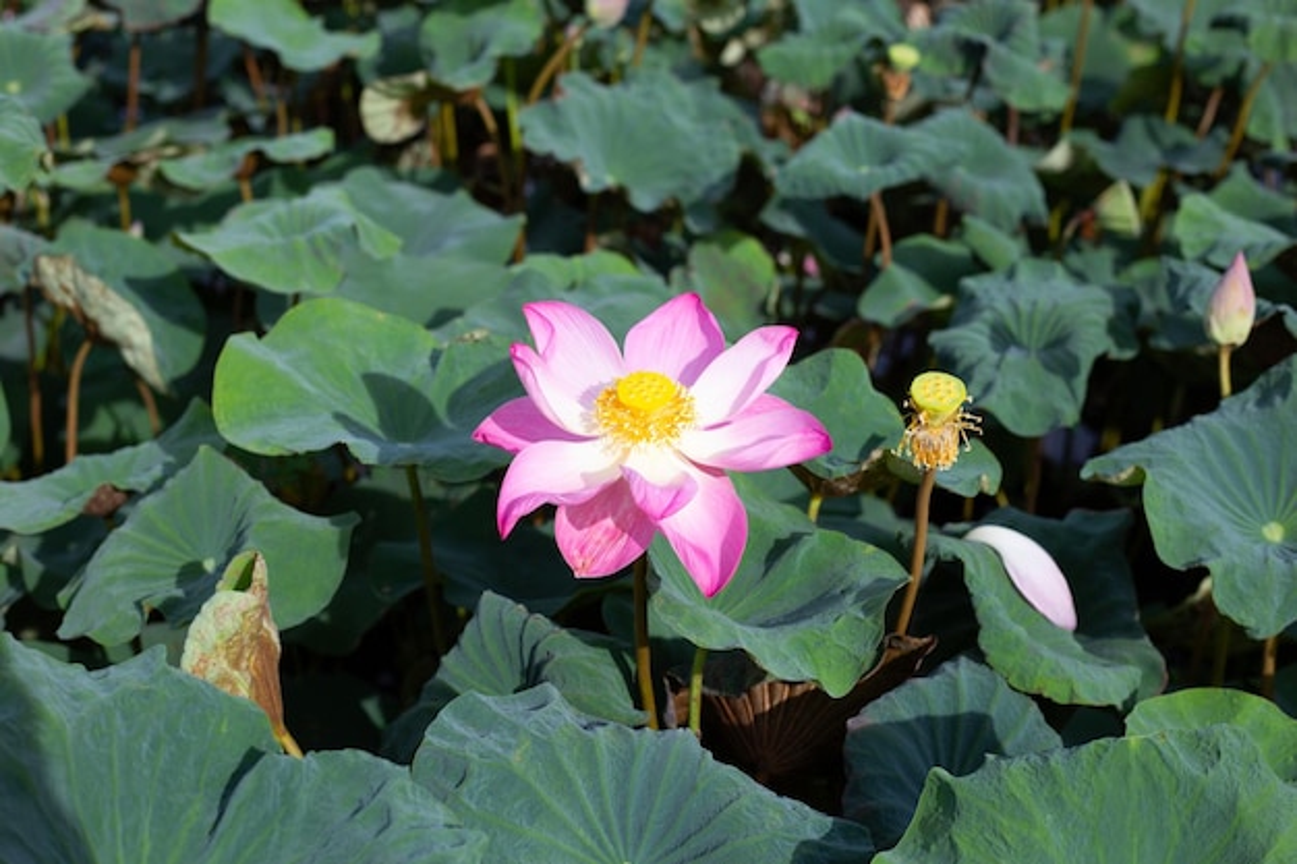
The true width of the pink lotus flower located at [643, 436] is 0.21 meters.
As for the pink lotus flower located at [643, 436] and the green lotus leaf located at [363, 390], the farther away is the green lotus leaf.
